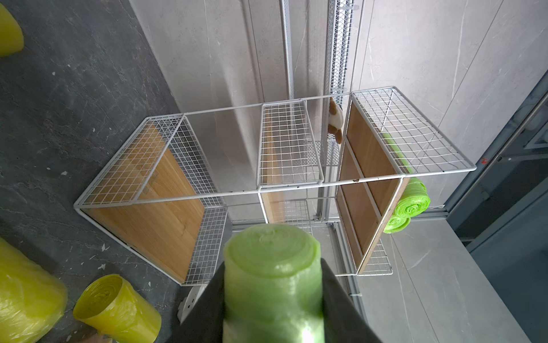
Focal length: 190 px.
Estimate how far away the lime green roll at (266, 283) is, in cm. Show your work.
Real size: about 3.7 cm
Edges: (224, 283), (321, 283)
Size in the image = 321 - 224 = 97 px
Distance = focal length * real size / size in the image = 190 * 3.7 / 97 = 7.2 cm
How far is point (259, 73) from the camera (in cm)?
48.3
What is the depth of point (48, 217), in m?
0.217
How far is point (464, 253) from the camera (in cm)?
71.9
